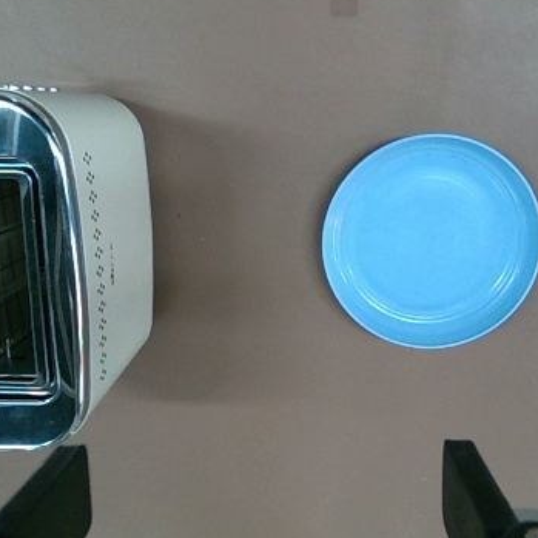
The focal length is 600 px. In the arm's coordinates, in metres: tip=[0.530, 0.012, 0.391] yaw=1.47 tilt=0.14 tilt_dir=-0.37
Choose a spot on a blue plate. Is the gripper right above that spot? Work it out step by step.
Blue plate: at (432, 245)
Where the gripper would land: (313, 203)
Offset right in the picture ≈ 0.110 m
Offset up in the picture ≈ -0.040 m
Picture right, in the arm's axes = (cos(yaw), sin(yaw)) = (cos(1.47), sin(1.47)) = (0.101, 0.995)
Picture up, in the arm's axes = (-sin(yaw), cos(yaw)) = (-0.995, 0.101)
Move = offset right × picture right + offset up × picture up = 0.110 × (0.101, 0.995) + (-0.040) × (-0.995, 0.101) = (0.051, 0.105) m
New position = tip + move = (0.530, 0.012) + (0.051, 0.105) = (0.581, 0.117) m
Length of the move = √(0.051² + 0.105²) = 0.117 m
Lined up (within 0.02 m)? 0.117 ≥ 0.02, so no
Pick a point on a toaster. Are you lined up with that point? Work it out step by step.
Toaster: at (34, 170)
Where the gripper would land: (313, 203)
Offset right in the picture ≈ -0.167 m
Offset up in the picture ≈ 0.054 m
Picture right, in the arm's axes = (cos(yaw), sin(yaw)) = (cos(1.47), sin(1.47)) = (0.101, 0.995)
Picture up, in the arm's axes = (-sin(yaw), cos(yaw)) = (-0.995, 0.101)
Move = offset right × picture right + offset up × picture up = -0.167 × (0.101, 0.995) + 0.054 × (-0.995, 0.101) = (-0.071, -0.161) m
New position = tip + move = (0.530, 0.012) + (-0.071, -0.161) = (0.459, -0.149) m
Length of the move = √((-0.071)² + (-0.161)²) = 0.176 m
Lined up (within 0.02 m)? 0.176 ≥ 0.02, so no
